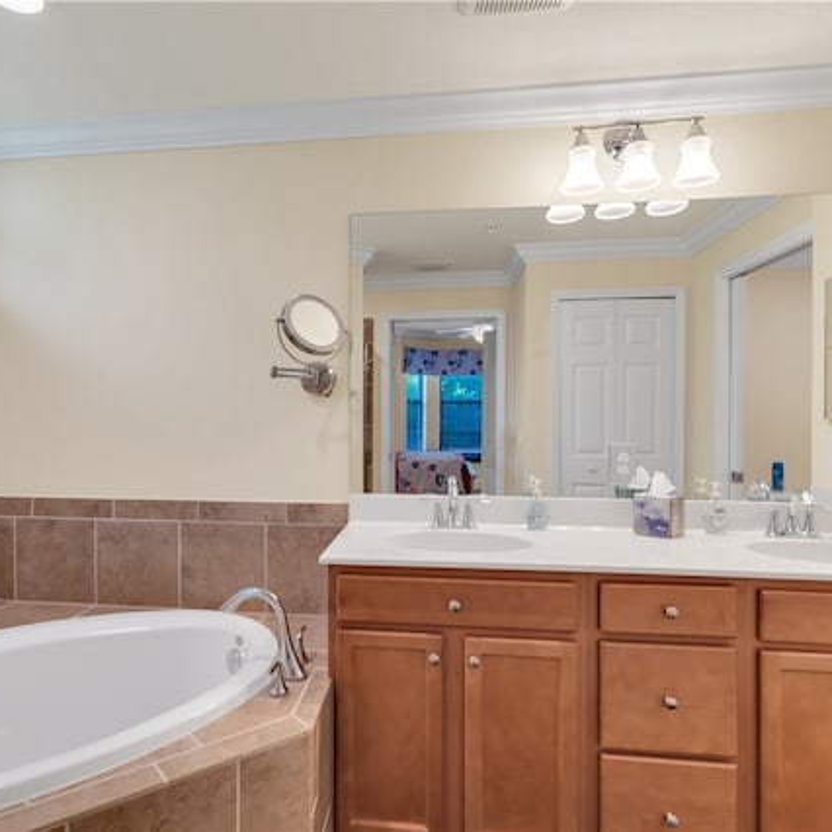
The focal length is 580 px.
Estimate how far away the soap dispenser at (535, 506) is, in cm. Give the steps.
Edges: (536, 476), (535, 530)
True size ≈ 19.2 cm
Apparent size = sqrt((536 - 535)^2 + (530 - 476)^2) = 54 px
Distance from the camera = focal length * true size / apparent size = 580 * 19.2 / 54 = 206.2 cm
